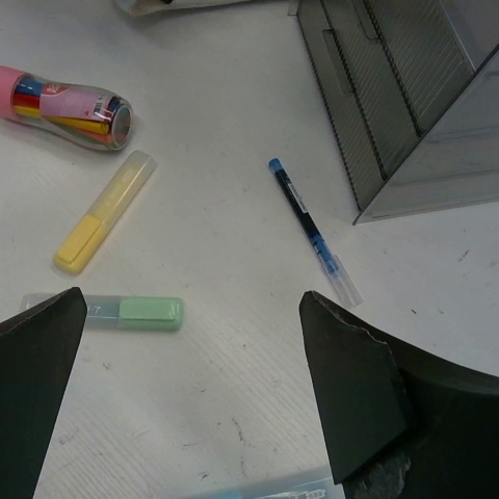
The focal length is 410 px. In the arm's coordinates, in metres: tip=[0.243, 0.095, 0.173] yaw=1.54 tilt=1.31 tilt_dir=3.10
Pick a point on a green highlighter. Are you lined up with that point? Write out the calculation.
Green highlighter: at (131, 310)
Spot straight below the gripper: (191, 367)
Error right in the picture ≈ -0.044 m
Error up in the picture ≈ 0.038 m
Picture right, in the arm's axes = (cos(yaw), sin(yaw)) = (cos(1.54), sin(1.54)) = (0.031, 1.000)
Picture up, in the arm's axes = (-sin(yaw), cos(yaw)) = (-1.000, 0.031)
Move = error right * picture right + error up * picture up = -0.044 * (0.031, 1.000) + 0.038 * (-1.000, 0.031) = (-0.039, -0.043) m
Target = tip + move = (0.243, 0.095) + (-0.039, -0.043) = (0.204, 0.052) m
Length of the move = sqrt((-0.039)^2 + (-0.043)^2) = 0.058 m
Lined up (within 0.02 m)? 0.058 >= 0.02, so no
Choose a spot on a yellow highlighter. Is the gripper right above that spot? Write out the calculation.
Yellow highlighter: at (106, 211)
Spot straight below the gripper: (191, 367)
Error right in the picture ≈ -0.071 m
Error up in the picture ≈ 0.119 m
Picture right, in the arm's axes = (cos(yaw), sin(yaw)) = (cos(1.54), sin(1.54)) = (0.031, 1.000)
Picture up, in the arm's axes = (-sin(yaw), cos(yaw)) = (-1.000, 0.031)
Move = error right * picture right + error up * picture up = -0.071 * (0.031, 1.000) + 0.119 * (-1.000, 0.031) = (-0.121, -0.067) m
Target = tip + move = (0.243, 0.095) + (-0.121, -0.067) = (0.122, 0.028) m
Length of the move = sqrt((-0.121)^2 + (-0.067)^2) = 0.138 m
Lined up (within 0.02 m)? 0.138 >= 0.02, so no
